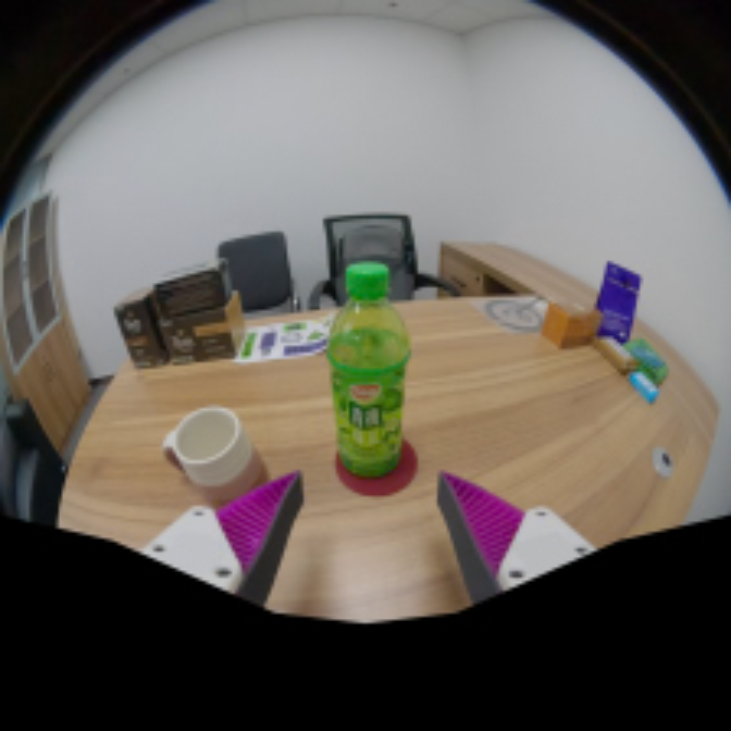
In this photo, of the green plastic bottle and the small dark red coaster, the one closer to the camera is the green plastic bottle.
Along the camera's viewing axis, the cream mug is 10.5 in out.
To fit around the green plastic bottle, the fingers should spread 2.1 in.
